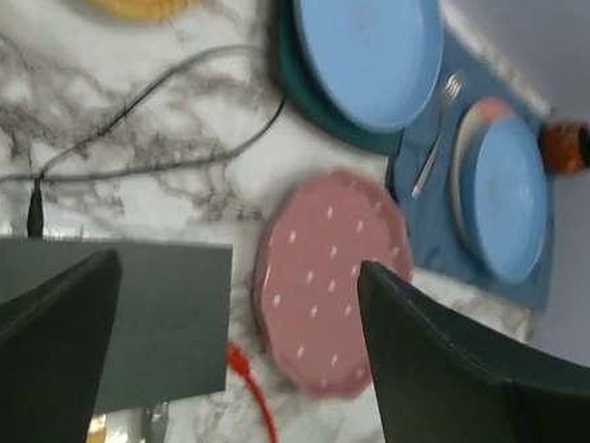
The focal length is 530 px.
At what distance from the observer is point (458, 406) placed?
0.261ft

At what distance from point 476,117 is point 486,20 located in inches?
5.25

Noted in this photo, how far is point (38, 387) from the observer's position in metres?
0.098

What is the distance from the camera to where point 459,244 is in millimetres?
613

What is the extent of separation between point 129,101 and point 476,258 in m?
0.467

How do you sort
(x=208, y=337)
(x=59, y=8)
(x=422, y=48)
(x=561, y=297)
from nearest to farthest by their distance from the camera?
(x=59, y=8), (x=208, y=337), (x=422, y=48), (x=561, y=297)

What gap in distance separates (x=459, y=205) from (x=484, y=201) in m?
0.066

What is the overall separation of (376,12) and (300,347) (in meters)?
0.309

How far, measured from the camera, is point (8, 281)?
25.3 centimetres

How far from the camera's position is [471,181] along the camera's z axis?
0.592m

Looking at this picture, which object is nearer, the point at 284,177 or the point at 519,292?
the point at 284,177

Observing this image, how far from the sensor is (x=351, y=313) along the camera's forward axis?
0.473m

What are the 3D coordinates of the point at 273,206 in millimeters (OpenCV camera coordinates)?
(-18, -12, 419)

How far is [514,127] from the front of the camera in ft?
2.192

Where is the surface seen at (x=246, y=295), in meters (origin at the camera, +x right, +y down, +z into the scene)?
(-0.037, 0.056, 0.399)

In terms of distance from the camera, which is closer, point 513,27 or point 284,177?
point 284,177

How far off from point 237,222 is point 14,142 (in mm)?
167

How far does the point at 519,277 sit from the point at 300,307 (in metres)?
0.353

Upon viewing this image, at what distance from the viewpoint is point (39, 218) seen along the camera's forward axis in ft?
0.889

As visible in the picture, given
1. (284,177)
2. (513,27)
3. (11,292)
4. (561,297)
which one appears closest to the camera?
(11,292)

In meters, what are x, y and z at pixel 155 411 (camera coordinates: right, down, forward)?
(-0.089, 0.121, 0.329)

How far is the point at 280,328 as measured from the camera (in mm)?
412

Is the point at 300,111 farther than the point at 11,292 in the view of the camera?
Yes
